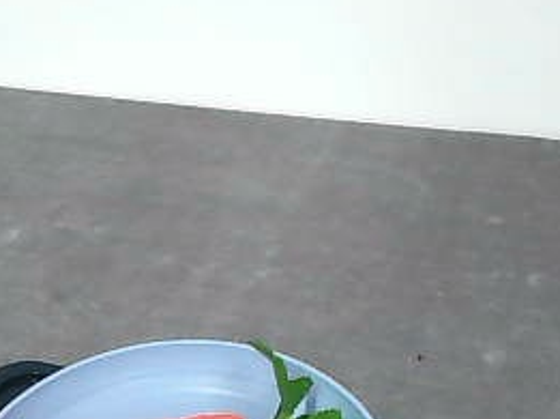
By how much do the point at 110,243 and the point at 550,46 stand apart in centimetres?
35.5

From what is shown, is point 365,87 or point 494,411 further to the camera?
point 365,87

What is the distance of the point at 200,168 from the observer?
742 millimetres

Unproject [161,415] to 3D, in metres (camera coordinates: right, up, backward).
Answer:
(-0.060, -0.105, -0.484)

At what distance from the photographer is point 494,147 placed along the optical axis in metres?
0.77

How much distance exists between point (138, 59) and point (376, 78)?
0.20 meters

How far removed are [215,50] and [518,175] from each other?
0.873 feet

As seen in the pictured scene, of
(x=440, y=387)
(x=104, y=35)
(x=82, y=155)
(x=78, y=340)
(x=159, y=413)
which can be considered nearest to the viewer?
(x=159, y=413)

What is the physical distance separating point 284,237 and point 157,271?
0.301 feet

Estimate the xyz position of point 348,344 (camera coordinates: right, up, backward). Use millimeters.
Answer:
(40, -78, -557)

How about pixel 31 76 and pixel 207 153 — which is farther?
pixel 31 76

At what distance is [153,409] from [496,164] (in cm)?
36.8

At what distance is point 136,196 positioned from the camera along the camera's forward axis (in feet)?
2.32

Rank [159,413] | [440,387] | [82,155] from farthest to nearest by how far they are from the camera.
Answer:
[82,155], [440,387], [159,413]

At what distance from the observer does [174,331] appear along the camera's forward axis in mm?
567

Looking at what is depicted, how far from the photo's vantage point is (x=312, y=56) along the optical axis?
79.7 centimetres

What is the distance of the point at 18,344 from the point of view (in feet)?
1.83

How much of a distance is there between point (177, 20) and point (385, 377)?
39.9 cm

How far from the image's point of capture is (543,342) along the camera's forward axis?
558 mm

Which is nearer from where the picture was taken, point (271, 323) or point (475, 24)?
point (271, 323)

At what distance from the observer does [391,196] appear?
703mm

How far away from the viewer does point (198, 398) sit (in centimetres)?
49.0

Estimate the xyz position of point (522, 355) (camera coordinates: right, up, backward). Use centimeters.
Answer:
(13.5, -8.2, -54.6)
